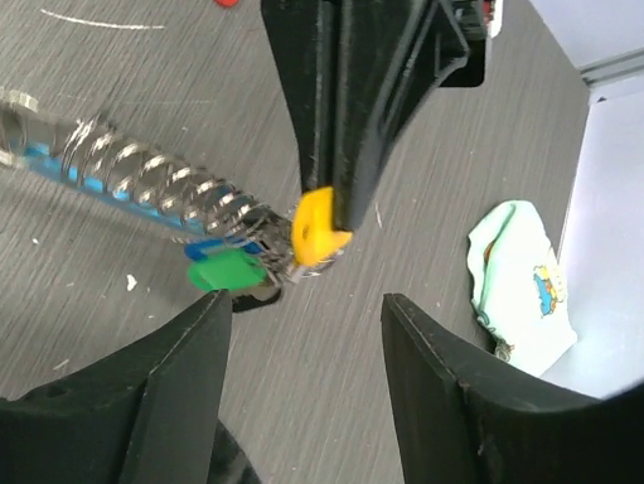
Camera-to-spot at pixel <609, 372> range (cm)?
Answer:
About 60.7 centimeters
Which has more distance from the camera: the spot at pixel <642, 63> or the spot at pixel <134, 337>?
Answer:
The spot at pixel <642, 63>
What depth does the camera see the spot at pixel <240, 469> at (cm)?
Answer:
About 35.3 centimeters
i need the depth for the spot at pixel <144, 57>
(in cm)
Answer:
About 34.1 centimeters
What distance separates the spot at pixel <221, 73> from the spot at pixel <134, 337> (cm)?
Answer:
About 20.6 centimeters
Tell me the distance from the viewpoint to the spot at pixel <221, 73>. (in cm)
Answer:
About 37.9 centimeters
Let me know the depth of the spot at pixel <72, 330>. (in cm)
Answer:
About 30.3 centimeters
